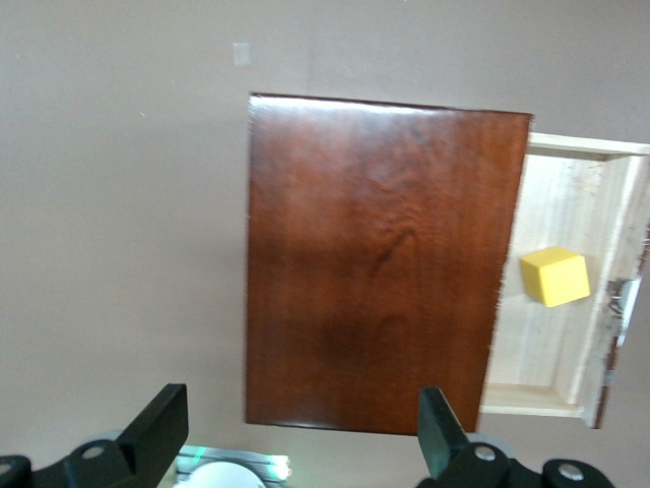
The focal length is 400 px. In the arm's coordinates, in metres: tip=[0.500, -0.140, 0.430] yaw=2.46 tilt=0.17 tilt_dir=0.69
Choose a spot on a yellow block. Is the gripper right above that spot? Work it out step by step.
Yellow block: pixel (556, 280)
Going straight down, the gripper lands at: (325, 252)
Offset right in the image ≈ 0.251 m
Offset up in the image ≈ -0.045 m
Image right, in the arm's axes = (cos(yaw), sin(yaw)) = (cos(2.46), sin(2.46)) = (-0.777, 0.630)
Image up, in the arm's axes = (-sin(yaw), cos(yaw)) = (-0.630, -0.777)
Move = offset right × image right + offset up × image up = 0.251 × (-0.777, 0.630) + (-0.045) × (-0.630, -0.777) = (-0.167, 0.193) m
Target = tip + move = (0.500, -0.140) + (-0.167, 0.193) = (0.333, 0.053) m
Length of the move = √((-0.167)² + 0.193²) = 0.255 m
Lined up (within 0.02 m)? 0.255 ≥ 0.02, so no
